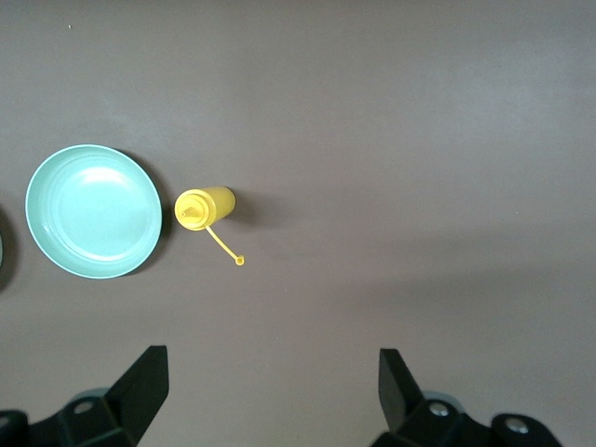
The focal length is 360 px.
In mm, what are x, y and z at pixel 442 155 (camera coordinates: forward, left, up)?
(540, -214, 104)

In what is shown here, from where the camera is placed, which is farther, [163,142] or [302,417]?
[302,417]

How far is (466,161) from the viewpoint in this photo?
542 millimetres

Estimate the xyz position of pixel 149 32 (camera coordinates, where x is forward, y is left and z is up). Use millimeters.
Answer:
(511, 216, 276)

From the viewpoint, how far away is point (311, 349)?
587 millimetres

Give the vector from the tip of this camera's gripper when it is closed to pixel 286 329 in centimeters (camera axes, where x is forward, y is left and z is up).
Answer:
(41.7, 1.2, -10.8)

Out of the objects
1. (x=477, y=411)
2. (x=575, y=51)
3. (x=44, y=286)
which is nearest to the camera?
(x=575, y=51)

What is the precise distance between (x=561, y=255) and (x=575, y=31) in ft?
1.089

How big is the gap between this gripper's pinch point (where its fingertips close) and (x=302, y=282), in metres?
0.406

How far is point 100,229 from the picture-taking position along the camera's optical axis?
0.547 meters

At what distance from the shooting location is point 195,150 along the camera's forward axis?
21.09 inches

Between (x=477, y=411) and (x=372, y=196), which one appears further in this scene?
(x=477, y=411)

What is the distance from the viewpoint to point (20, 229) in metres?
0.553

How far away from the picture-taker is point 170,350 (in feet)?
1.919

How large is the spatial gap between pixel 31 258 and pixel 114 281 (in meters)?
0.133

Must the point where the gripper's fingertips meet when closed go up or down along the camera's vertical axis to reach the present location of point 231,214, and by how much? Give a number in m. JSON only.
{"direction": "up", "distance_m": 0.075}

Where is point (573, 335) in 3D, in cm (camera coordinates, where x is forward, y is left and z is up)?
(58.8, -44.9, -18.3)

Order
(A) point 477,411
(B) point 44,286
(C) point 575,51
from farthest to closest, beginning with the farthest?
(A) point 477,411, (B) point 44,286, (C) point 575,51

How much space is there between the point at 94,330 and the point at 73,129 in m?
0.315

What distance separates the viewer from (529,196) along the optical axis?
21.69 inches

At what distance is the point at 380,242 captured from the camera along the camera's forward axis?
560mm

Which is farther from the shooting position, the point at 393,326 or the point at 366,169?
the point at 393,326

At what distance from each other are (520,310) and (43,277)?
76.5 cm

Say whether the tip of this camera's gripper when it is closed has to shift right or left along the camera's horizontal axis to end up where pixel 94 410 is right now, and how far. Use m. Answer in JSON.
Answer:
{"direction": "left", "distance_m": 0.050}

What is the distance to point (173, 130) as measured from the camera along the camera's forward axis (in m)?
0.532

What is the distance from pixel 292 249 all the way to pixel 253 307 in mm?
114

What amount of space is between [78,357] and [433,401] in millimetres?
647
